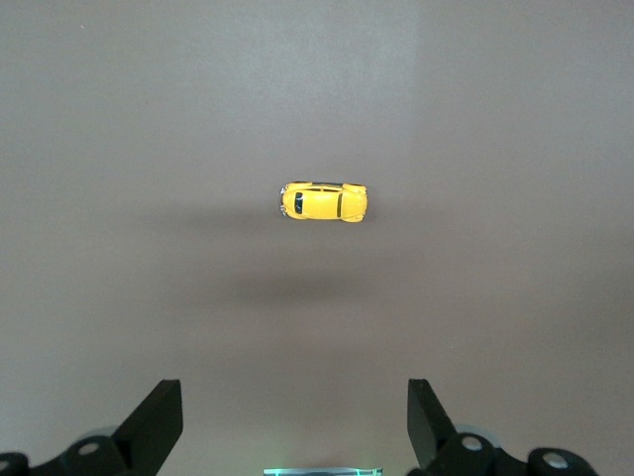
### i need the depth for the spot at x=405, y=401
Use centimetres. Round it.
59 cm

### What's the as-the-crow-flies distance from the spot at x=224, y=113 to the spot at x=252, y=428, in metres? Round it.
0.46 m

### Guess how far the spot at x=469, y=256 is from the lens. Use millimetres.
529 mm

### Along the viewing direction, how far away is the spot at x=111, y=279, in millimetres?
508 mm

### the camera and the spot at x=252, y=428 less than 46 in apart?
yes

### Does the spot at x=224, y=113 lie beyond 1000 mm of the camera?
no

